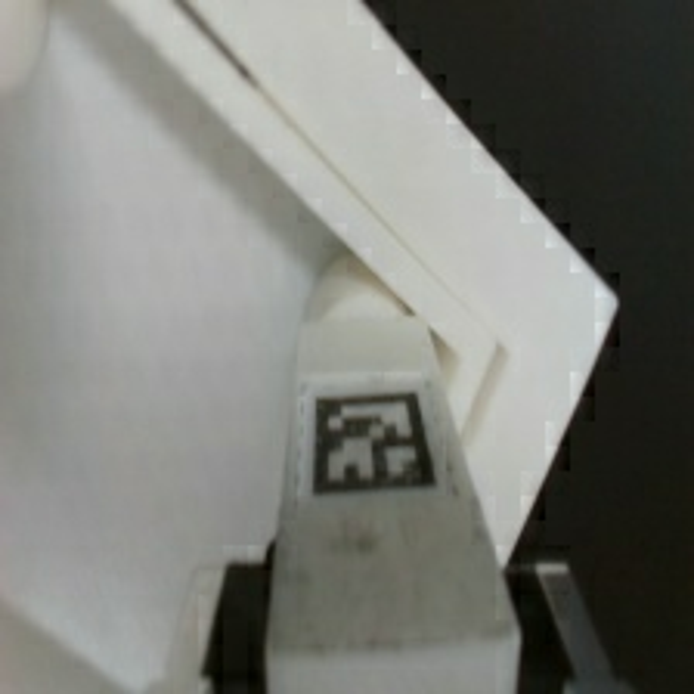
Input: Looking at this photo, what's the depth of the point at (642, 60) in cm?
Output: 14.0 centimeters.
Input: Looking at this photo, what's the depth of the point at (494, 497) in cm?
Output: 13.2 centimeters.
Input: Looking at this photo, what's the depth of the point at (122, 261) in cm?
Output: 14.7 centimeters.
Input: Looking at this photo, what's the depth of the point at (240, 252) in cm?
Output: 14.7 centimeters.
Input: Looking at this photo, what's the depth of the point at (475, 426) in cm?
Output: 12.8 centimeters.
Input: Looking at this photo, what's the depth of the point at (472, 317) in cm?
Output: 12.3 centimeters.
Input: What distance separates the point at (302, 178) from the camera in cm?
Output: 11.6 centimeters.
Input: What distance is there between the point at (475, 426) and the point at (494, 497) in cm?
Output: 1.3 centimeters.
